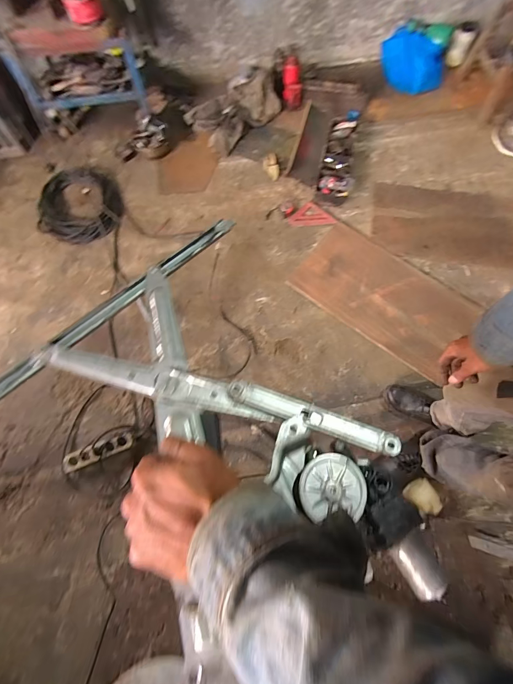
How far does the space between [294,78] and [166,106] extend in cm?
71.8

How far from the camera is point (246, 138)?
178.5 cm

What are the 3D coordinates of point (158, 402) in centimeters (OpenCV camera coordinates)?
(-10.0, 6.1, 32.9)

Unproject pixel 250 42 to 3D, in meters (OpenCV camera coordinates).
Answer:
(-0.033, -1.715, 1.852)

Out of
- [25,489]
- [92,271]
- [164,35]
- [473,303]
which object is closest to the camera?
[25,489]

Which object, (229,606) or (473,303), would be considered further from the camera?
(473,303)

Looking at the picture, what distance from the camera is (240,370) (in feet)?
4.174

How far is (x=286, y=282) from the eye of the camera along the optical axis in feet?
4.670

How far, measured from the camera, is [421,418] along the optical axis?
44.64 inches

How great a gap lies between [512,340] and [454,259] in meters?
1.172

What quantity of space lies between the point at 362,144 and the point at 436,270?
0.818 metres

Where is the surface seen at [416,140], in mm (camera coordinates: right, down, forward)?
(866, -1093, 1754)

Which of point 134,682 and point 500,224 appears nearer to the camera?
point 134,682

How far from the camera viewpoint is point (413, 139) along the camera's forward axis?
1.753 m

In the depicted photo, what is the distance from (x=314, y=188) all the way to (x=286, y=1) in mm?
1082

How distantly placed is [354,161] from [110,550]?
1.991m

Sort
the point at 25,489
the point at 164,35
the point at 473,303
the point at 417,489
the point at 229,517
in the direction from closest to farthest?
the point at 229,517, the point at 417,489, the point at 25,489, the point at 473,303, the point at 164,35

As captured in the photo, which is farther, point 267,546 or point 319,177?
point 319,177

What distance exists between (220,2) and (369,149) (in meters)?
1.062

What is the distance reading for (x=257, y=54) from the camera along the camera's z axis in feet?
6.248

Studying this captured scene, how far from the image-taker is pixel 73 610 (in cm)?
100.2

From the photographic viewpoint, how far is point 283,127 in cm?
183.8

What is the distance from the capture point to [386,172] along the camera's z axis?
1.656 meters
